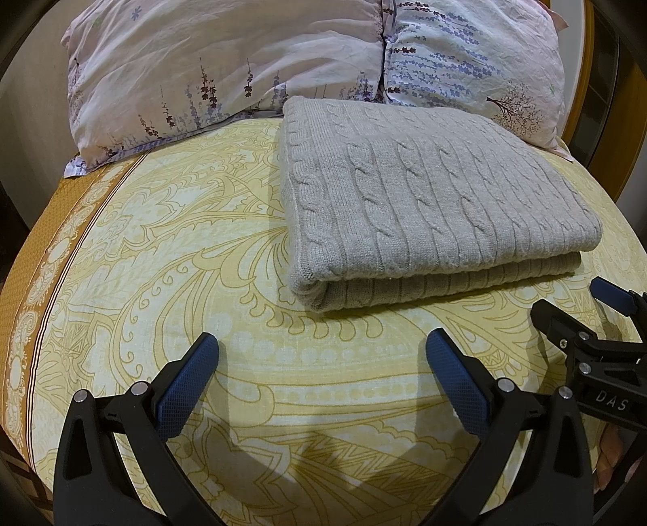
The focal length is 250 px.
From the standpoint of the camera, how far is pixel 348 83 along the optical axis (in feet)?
0.87

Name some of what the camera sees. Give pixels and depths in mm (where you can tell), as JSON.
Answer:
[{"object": "yellow patterned bedsheet", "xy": [182, 263], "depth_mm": 139}, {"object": "grey cable-knit sweater", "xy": [424, 194]}]

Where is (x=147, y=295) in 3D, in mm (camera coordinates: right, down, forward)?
(-106, 19, 124)

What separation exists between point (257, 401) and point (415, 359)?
0.244ft

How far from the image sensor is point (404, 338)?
0.11 metres

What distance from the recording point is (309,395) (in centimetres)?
9.8

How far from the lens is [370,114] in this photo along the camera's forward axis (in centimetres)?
16.4

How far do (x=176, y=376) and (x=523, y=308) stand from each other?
7.27 inches

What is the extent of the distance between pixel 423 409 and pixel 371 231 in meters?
0.08

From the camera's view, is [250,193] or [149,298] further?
[250,193]

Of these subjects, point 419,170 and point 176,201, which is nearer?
point 419,170

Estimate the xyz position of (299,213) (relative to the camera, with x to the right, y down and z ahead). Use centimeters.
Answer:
(-1.0, -2.3, 10.9)

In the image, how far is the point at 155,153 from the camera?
10.68 inches

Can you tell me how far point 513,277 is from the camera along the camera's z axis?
125 mm

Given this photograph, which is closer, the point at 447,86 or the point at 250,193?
the point at 250,193

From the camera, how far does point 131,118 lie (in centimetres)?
22.5

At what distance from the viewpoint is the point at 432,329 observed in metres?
0.12

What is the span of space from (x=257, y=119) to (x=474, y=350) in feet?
1.09
